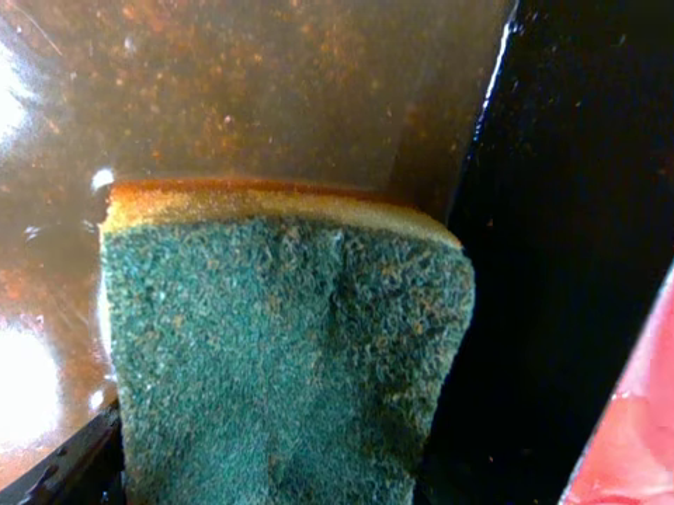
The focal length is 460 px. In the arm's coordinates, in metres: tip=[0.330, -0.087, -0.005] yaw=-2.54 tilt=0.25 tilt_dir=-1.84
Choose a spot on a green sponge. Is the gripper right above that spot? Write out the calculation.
Green sponge: pixel (282, 337)
Going straight down, the gripper lands at: (266, 415)
Error right in the image ≈ -0.001 m
Error up in the image ≈ 0.029 m
Image right, in the arm's axes = (cos(yaw), sin(yaw)) = (cos(-2.54), sin(-2.54)) = (-0.824, -0.566)
Image up, in the arm's axes = (-sin(yaw), cos(yaw)) = (0.566, -0.824)
Move = error right · image right + error up · image up = -0.001 · (-0.824, -0.566) + 0.029 · (0.566, -0.824) = (0.017, -0.023) m
New position = tip + move = (0.330, -0.087) + (0.017, -0.023) = (0.347, -0.110) m
Length of the move = √(0.017² + (-0.023)²) = 0.029 m
Lined up (within 0.02 m)? 0.029 ≥ 0.02, so no
